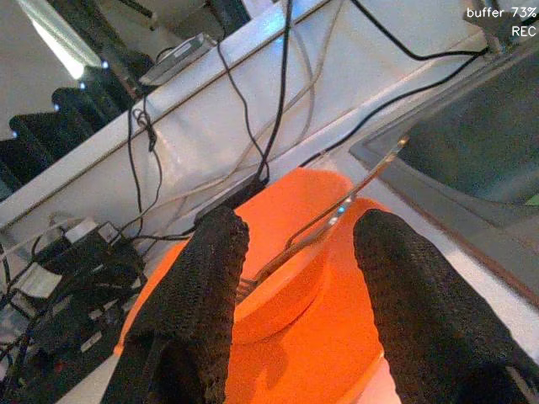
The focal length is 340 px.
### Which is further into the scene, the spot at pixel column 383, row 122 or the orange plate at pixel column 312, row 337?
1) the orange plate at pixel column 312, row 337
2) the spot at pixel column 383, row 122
2

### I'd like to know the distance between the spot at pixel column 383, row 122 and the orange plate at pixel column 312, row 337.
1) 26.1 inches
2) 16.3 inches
2

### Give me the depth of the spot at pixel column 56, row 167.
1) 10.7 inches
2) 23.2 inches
2

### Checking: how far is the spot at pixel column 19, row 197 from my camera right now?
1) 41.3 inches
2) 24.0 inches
2

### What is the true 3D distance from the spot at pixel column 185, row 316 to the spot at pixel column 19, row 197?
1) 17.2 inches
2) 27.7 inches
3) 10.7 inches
2

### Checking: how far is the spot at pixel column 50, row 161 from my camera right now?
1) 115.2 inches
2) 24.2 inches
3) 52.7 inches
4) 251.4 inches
2

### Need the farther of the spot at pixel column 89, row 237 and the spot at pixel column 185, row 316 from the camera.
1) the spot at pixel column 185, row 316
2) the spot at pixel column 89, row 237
2

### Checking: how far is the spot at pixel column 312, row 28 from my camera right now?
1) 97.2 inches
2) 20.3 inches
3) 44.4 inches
2

